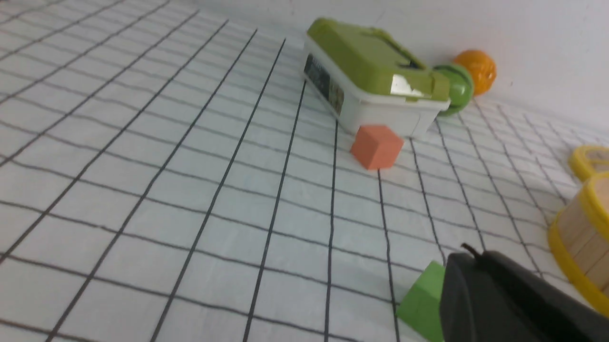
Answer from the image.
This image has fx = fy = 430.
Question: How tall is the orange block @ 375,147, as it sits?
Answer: 3.5 centimetres

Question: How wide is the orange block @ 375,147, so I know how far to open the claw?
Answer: 4.8 centimetres

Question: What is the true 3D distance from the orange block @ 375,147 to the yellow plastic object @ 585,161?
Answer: 34.6 centimetres

